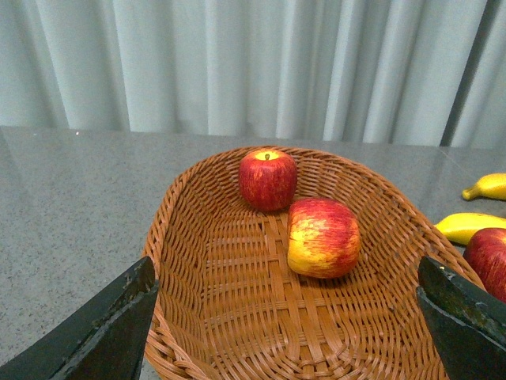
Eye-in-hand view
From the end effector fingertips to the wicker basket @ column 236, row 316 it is 6.6 inches.
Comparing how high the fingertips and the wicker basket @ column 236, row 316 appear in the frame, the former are higher.
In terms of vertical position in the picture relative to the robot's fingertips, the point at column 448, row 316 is further down.
